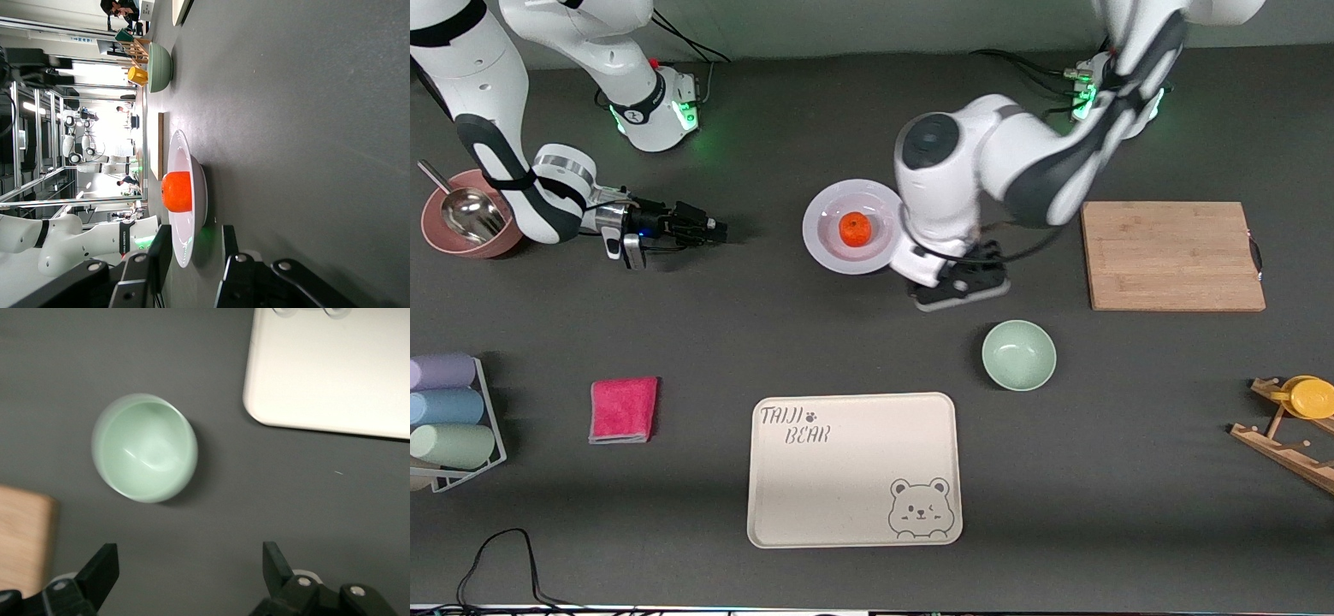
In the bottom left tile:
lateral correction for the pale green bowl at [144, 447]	Left.
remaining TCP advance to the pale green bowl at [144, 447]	21.9 centimeters.
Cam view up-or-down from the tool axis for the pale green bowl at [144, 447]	Up.
